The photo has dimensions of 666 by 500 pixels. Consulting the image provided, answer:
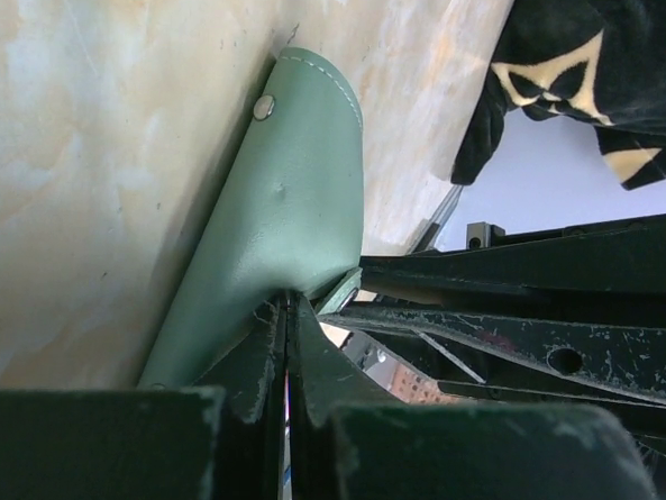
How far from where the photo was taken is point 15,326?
0.249ft

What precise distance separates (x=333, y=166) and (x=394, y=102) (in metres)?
0.125

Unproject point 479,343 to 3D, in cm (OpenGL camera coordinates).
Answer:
(4.5, -2.9, -15.7)

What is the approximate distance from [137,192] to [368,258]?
8.7cm

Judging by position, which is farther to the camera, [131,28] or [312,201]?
[312,201]

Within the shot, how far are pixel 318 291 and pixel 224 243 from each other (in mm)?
41

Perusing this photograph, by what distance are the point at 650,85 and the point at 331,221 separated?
1.643 feet

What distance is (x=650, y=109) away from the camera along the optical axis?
53.4 centimetres

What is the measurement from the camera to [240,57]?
106mm

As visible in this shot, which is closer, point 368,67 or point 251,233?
point 251,233

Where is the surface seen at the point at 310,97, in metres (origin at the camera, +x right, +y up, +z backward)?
(-0.006, 0.037, -0.116)

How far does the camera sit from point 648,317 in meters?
0.156

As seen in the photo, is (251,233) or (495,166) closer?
(251,233)

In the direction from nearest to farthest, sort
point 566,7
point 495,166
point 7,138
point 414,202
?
point 7,138, point 414,202, point 566,7, point 495,166

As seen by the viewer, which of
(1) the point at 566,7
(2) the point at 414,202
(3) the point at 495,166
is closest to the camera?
(2) the point at 414,202

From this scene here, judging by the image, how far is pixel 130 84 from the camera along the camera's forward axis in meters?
0.080

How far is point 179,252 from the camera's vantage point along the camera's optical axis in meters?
0.114

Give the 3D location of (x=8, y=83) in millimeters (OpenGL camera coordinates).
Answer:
(-43, 22, -59)

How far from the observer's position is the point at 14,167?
0.065 metres

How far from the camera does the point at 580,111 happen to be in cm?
55.0

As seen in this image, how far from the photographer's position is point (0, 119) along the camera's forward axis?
60 millimetres

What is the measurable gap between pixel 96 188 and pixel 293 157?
4.9 centimetres
